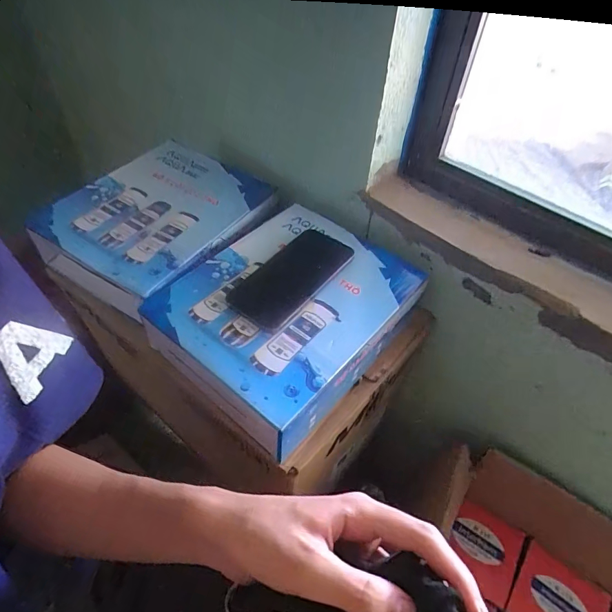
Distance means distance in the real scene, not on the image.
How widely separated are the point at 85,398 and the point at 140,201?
32.4 centimetres

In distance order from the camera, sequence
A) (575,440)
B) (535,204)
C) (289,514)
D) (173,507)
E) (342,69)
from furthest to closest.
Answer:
(575,440) → (535,204) → (342,69) → (173,507) → (289,514)

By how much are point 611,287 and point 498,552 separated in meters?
0.433

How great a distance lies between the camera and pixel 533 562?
61.5cm

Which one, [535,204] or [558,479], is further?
[558,479]

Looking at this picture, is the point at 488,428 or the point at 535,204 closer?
the point at 535,204

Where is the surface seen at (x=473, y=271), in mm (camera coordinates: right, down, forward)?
(200, -41, 488)

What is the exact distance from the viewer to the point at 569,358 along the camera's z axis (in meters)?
0.462

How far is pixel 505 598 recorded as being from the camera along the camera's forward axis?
1.962ft

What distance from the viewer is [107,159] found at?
58.9 centimetres

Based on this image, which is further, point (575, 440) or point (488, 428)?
point (488, 428)

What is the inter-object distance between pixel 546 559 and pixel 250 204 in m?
0.693

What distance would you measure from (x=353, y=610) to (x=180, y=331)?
1.023ft

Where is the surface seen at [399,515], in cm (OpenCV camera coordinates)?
(5.1, 11.5, 22.4)

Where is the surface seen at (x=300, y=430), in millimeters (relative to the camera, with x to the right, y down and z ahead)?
(-6, 125, 411)

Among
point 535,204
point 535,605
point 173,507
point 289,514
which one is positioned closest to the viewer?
point 289,514

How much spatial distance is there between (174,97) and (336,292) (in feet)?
2.002

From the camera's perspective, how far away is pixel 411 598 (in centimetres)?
20.4

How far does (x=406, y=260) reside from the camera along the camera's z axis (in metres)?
0.556

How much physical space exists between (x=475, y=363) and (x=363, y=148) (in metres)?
0.349

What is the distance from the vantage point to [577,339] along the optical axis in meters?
0.444

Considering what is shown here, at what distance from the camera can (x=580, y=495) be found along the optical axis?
559mm

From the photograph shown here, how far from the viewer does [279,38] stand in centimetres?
50.7
